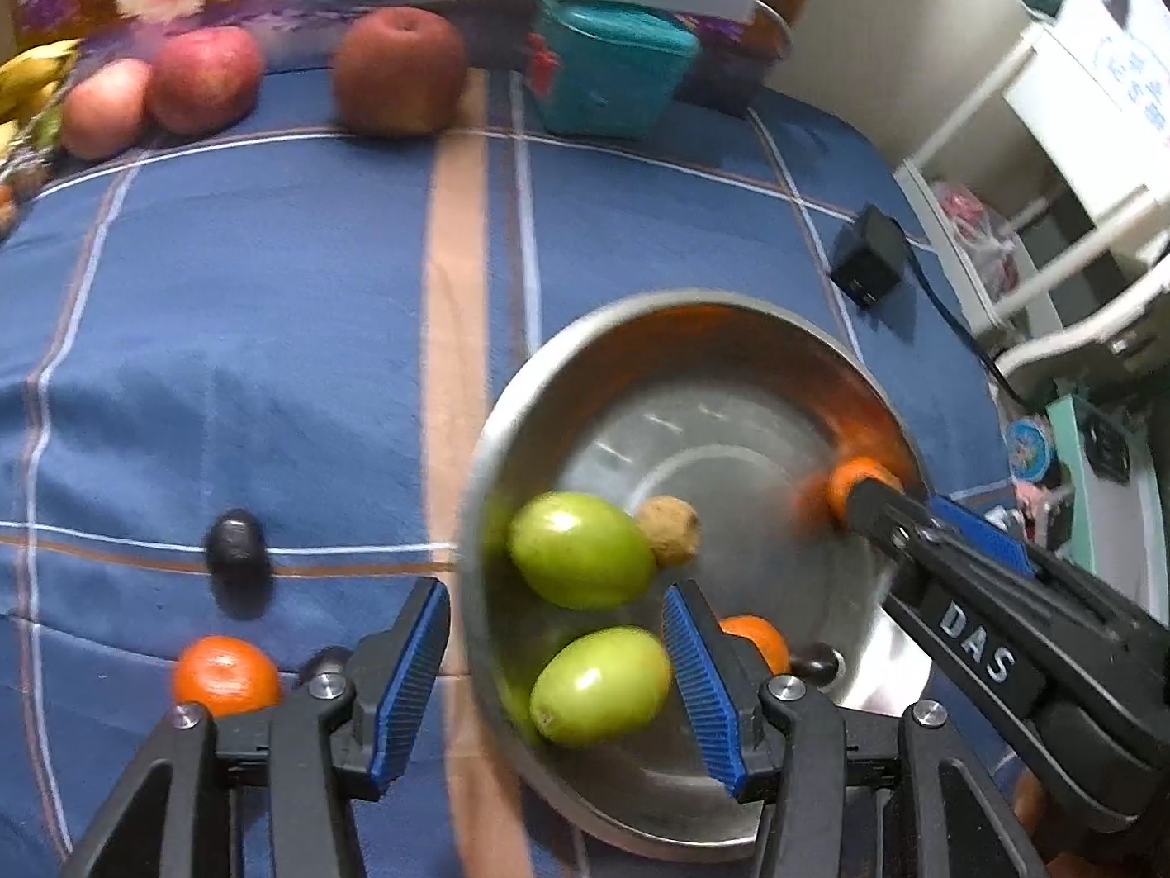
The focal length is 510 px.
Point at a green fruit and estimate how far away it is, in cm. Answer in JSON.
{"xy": [581, 553], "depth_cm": 15.8}
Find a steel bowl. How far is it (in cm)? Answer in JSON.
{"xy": [718, 401], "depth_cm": 22.5}
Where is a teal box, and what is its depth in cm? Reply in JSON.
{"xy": [608, 68], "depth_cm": 21.4}
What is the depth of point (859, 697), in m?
0.19
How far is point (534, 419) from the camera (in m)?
0.17
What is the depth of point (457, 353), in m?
0.20
